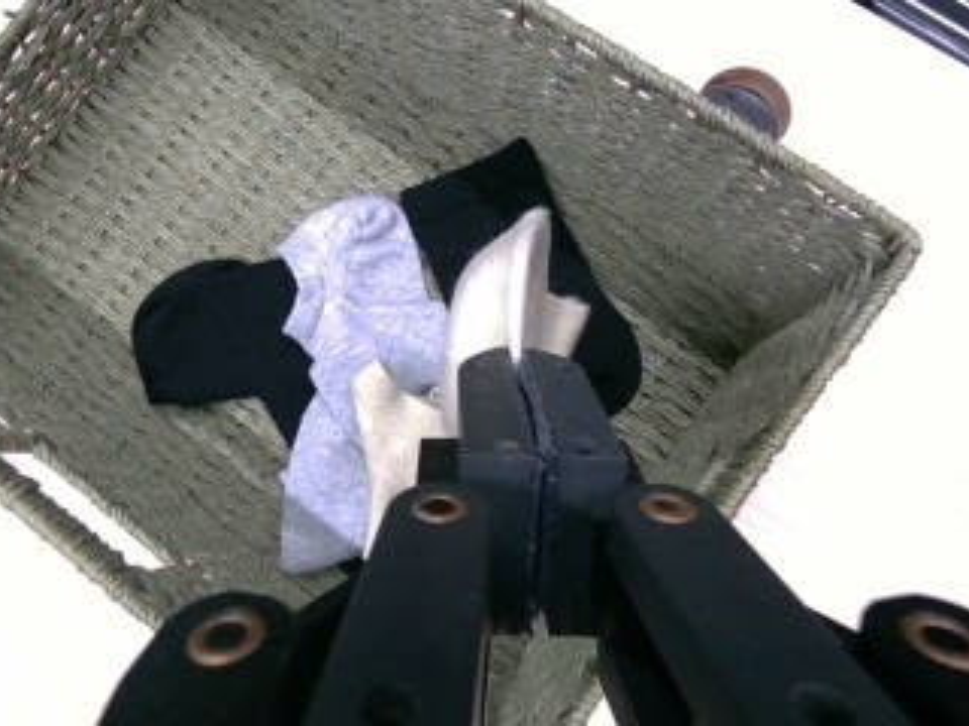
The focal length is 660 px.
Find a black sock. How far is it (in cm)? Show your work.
Pixel: (213, 349)
Opposite edges: (134, 352), (304, 352)
Apparent size = 304 − 134 = 170 px
Real size ≈ 9.1 cm
Distance from the camera = focal length × real size ÷ apparent size = 660 × 9.1 ÷ 170 = 35.3 cm
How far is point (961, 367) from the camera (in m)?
0.325
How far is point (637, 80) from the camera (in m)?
0.236
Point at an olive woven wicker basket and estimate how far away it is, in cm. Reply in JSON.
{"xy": [155, 125], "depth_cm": 36.5}
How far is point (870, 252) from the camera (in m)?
0.230
